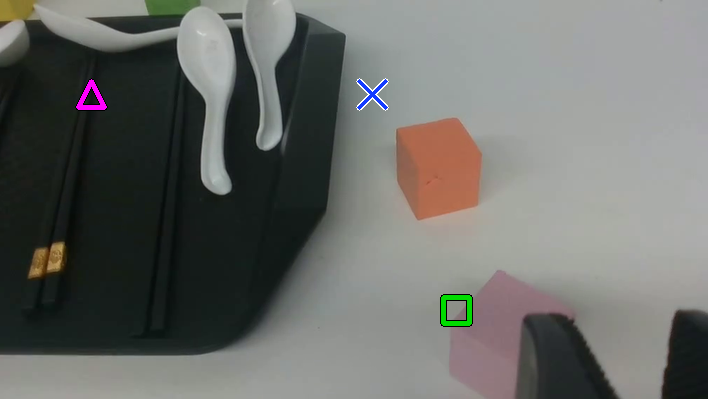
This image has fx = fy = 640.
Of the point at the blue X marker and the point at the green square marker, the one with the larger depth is the point at the blue X marker.
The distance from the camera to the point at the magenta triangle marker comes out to four hundred eighteen millimetres.
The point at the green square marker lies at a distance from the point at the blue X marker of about one hundred ninety-four millimetres.
